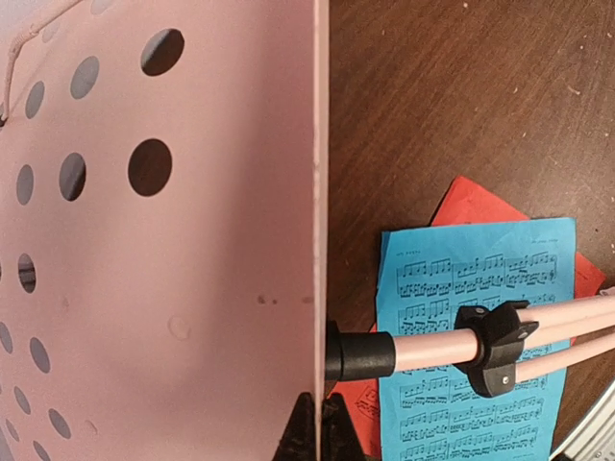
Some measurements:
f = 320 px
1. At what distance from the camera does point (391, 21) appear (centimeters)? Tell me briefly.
Roughly 28.1 centimetres.
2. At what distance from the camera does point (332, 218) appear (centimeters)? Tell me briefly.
Roughly 30.1 centimetres.
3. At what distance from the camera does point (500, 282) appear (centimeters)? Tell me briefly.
Roughly 27.3 centimetres.
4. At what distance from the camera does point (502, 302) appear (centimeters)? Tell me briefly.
Roughly 27.3 centimetres.
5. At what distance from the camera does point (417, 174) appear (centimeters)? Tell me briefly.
Roughly 28.6 centimetres.
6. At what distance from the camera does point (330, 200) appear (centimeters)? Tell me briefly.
Roughly 30.1 centimetres.
